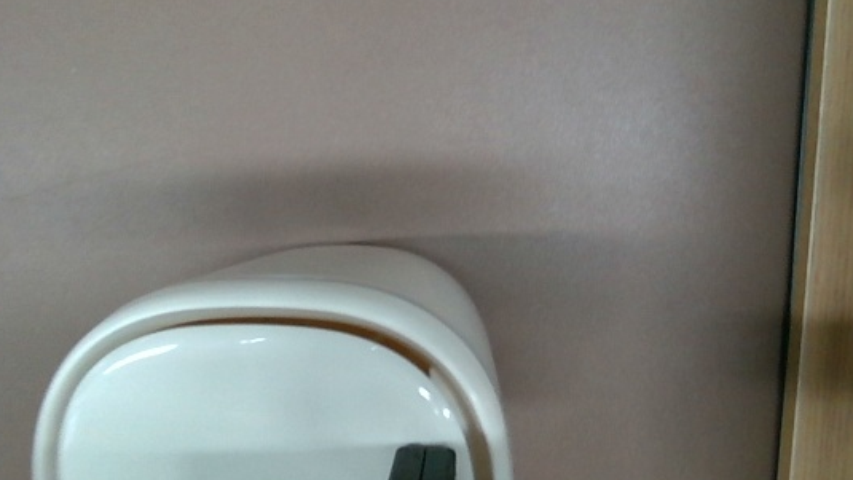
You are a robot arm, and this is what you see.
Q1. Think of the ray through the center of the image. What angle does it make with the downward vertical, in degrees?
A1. 9

